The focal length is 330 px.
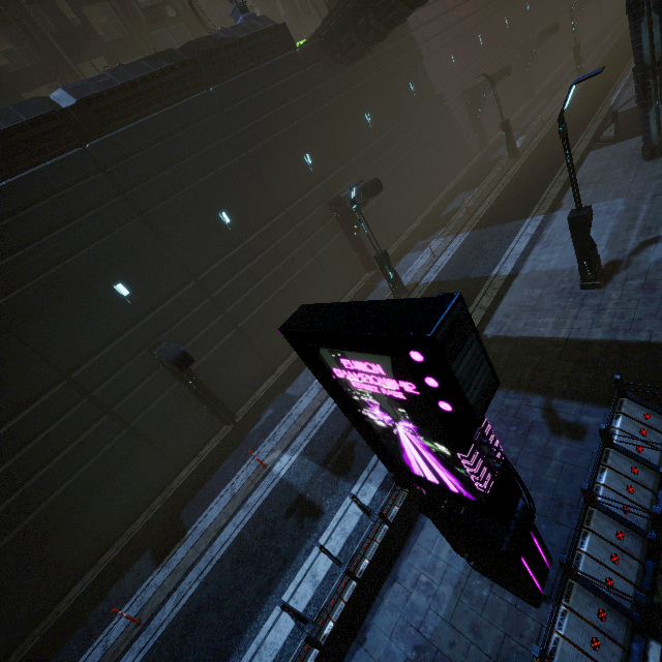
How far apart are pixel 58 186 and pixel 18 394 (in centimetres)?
734

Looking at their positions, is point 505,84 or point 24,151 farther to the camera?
point 505,84

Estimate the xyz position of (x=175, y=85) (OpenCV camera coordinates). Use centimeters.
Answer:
(-669, -1056, 1423)

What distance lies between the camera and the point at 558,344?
9.23 metres

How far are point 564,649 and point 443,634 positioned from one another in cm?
205

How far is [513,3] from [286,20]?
2255cm

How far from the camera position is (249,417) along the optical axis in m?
15.0

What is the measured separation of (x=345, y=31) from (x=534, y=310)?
1744 cm

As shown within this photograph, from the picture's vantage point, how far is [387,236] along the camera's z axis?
22.3m

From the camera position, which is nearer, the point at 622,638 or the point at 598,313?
the point at 622,638

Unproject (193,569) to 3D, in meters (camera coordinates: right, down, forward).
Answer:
(-4.13, 7.19, 9.98)

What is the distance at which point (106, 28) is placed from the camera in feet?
71.0

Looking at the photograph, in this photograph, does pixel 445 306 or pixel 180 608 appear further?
pixel 180 608

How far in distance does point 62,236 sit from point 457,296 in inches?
562

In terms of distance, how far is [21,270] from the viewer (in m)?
11.1

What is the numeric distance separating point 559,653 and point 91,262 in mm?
15865

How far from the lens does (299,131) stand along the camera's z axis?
17.6m

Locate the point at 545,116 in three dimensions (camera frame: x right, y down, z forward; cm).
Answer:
(1722, -1722, 2656)

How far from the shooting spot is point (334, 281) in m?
19.6

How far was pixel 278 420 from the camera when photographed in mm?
13609

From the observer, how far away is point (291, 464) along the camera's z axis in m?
11.2

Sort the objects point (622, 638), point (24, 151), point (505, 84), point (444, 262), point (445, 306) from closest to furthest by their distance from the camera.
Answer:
point (445, 306)
point (622, 638)
point (24, 151)
point (444, 262)
point (505, 84)

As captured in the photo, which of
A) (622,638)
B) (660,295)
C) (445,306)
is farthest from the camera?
(660,295)
